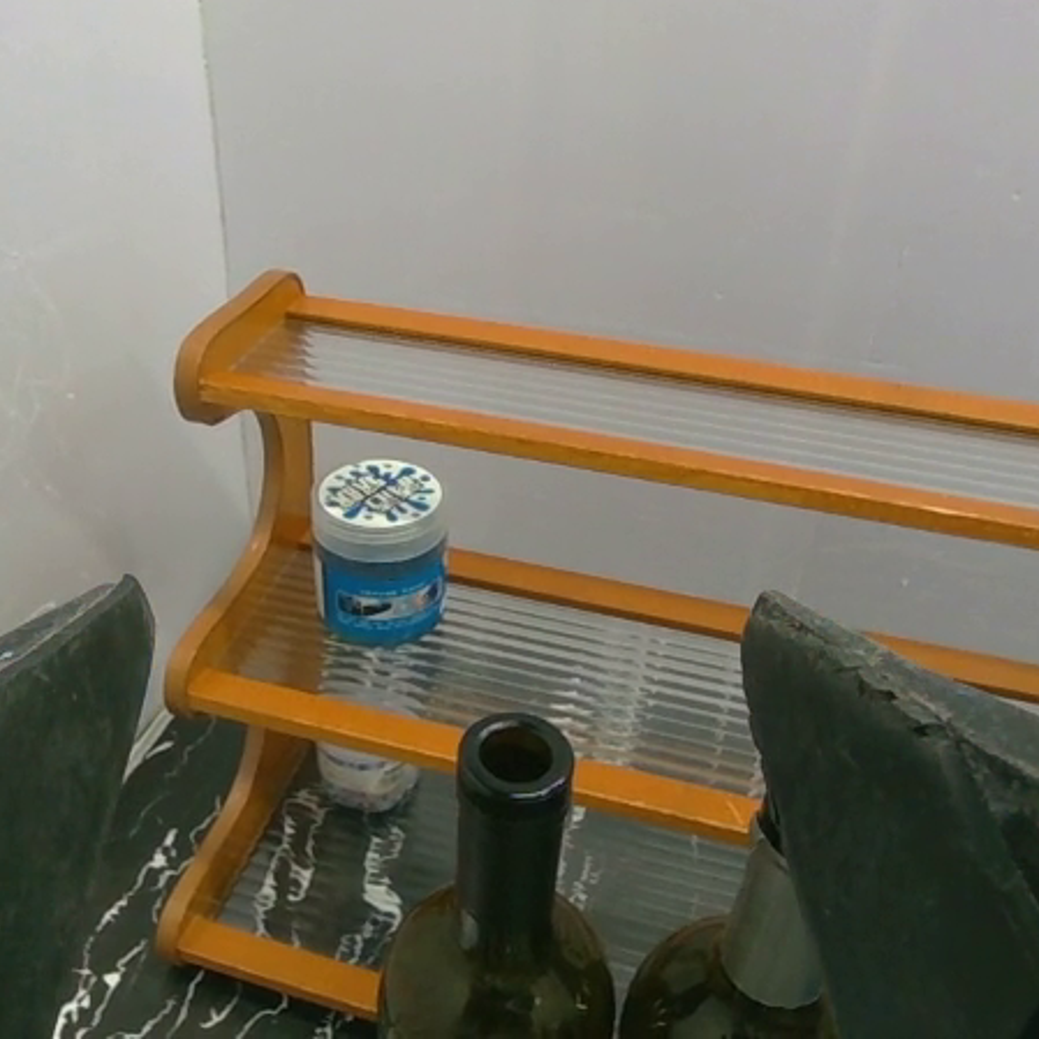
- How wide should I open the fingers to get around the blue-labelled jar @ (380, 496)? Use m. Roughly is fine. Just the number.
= 0.06
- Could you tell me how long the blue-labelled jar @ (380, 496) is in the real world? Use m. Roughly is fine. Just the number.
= 0.09
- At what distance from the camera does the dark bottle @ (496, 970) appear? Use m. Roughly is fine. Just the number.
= 0.28
